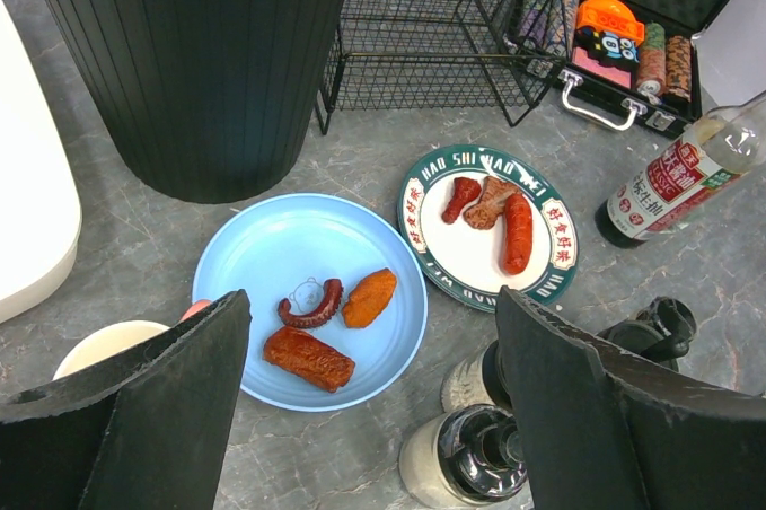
Q: Is the blue plate @ [304, 239] situated within 0.6 m of the tips of the gripper's fingers, straight-line?
A: Yes
B: No
A: A
Q: Do your fingertips sit right of the green-rimmed plate @ [457, 249]?
A: Yes
B: No
A: B
